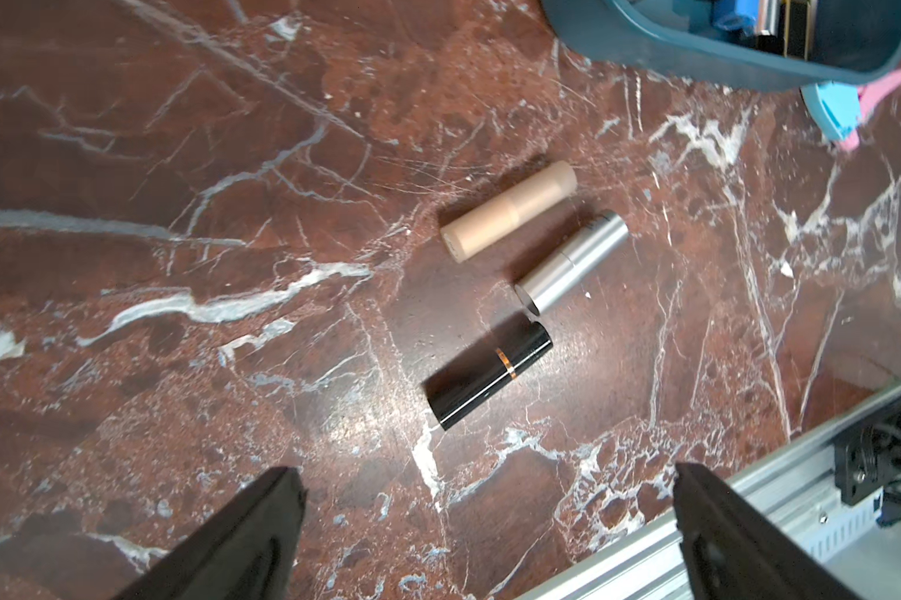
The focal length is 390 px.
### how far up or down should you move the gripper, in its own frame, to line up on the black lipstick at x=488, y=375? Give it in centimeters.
Down: 7 centimetres

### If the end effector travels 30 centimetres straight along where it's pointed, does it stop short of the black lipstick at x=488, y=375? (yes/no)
No

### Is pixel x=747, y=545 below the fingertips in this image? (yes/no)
Yes

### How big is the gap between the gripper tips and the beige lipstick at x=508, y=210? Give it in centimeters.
About 14 centimetres

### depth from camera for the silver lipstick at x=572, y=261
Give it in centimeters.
About 23 centimetres

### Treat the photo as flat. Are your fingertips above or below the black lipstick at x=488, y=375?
Below

